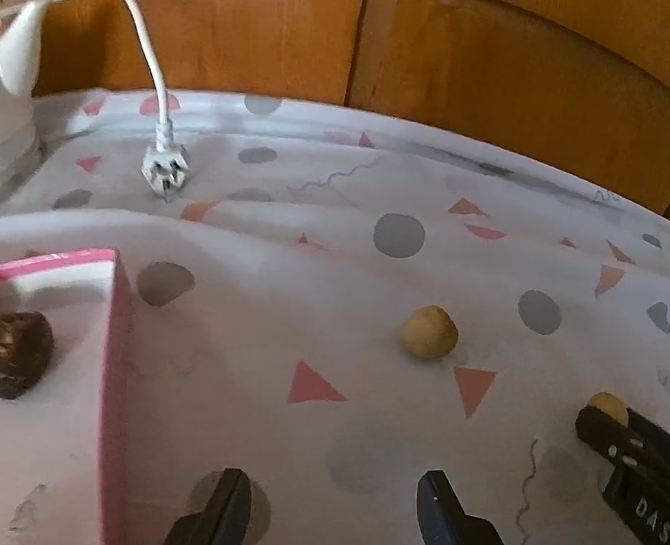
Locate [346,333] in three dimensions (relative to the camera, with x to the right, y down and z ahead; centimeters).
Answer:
(0.5, 2.9, 20.2)

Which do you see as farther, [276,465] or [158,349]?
[158,349]

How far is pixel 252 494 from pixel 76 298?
128mm

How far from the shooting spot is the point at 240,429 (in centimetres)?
15.5

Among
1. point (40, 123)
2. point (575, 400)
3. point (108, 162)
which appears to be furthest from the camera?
point (40, 123)

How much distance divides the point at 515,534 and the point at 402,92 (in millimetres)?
350

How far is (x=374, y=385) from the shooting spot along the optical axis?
18.4 cm

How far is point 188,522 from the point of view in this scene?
8.1cm

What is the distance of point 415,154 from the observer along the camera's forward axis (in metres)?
0.36

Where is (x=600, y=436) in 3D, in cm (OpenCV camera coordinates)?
(12.7, 7.1, 16.1)

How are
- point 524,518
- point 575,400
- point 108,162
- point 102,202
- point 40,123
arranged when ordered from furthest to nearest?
point 40,123 → point 108,162 → point 102,202 → point 575,400 → point 524,518

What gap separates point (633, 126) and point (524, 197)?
16.6 cm

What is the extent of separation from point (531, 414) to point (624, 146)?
0.34 meters

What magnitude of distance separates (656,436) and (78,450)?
27.1 cm

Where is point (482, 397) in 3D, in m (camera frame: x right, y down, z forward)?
(0.073, 0.059, 0.192)

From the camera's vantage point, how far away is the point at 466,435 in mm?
174

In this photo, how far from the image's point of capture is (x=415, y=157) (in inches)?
13.57

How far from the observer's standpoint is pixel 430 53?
1.094ft

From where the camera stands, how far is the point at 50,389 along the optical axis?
149mm

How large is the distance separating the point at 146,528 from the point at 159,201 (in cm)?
20.7

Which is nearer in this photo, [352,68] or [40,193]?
[40,193]

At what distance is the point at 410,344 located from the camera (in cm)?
19.8

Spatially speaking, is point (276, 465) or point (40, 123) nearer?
point (276, 465)
